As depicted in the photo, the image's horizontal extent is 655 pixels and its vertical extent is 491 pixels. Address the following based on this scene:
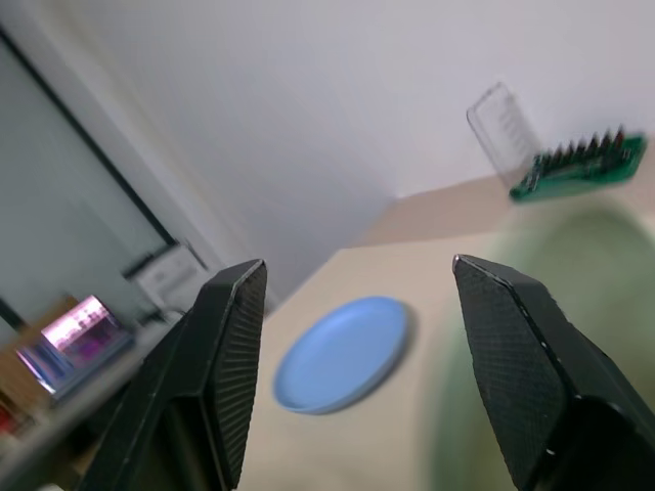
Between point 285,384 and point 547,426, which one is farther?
point 285,384

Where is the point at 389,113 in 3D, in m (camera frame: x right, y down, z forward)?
(0.133, -0.268, 0.814)

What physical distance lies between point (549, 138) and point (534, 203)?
0.167 m

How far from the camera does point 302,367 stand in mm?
553

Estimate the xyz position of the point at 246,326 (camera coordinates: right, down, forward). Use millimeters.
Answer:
(-15, 16, 79)

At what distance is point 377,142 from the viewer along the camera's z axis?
0.877 m

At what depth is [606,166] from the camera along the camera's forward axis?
20.87 inches

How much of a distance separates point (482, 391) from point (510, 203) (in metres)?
0.591

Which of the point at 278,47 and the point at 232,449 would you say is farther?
the point at 278,47

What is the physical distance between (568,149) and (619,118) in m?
0.076

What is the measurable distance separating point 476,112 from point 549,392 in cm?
66.7

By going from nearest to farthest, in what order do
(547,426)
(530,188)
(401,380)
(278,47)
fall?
(547,426), (401,380), (530,188), (278,47)

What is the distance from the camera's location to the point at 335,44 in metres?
0.794

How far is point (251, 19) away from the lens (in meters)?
0.875

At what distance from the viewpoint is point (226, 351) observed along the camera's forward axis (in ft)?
0.218

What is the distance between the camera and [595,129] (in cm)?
61.2

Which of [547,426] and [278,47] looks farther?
[278,47]

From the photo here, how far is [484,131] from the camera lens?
0.653m

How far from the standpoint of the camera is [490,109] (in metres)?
0.648

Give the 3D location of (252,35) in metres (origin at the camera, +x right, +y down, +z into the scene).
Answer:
(-0.160, -0.473, 0.900)

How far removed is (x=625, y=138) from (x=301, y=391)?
1.837ft

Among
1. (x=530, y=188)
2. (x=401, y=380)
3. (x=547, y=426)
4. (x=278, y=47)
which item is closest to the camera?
(x=547, y=426)
